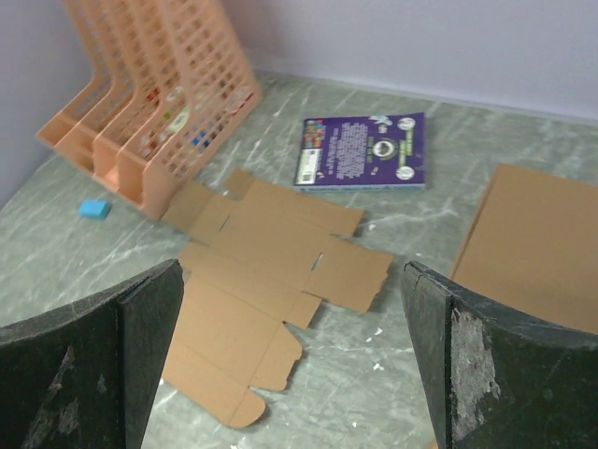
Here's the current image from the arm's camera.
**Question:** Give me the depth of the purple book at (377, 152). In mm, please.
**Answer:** 562 mm

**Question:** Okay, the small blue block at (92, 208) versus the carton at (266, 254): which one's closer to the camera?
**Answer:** The carton

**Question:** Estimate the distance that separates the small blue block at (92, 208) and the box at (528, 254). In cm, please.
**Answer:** 70.9 cm

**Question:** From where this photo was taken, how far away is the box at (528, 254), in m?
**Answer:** 0.390 m

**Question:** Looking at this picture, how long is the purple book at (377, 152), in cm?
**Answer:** 19.3 cm

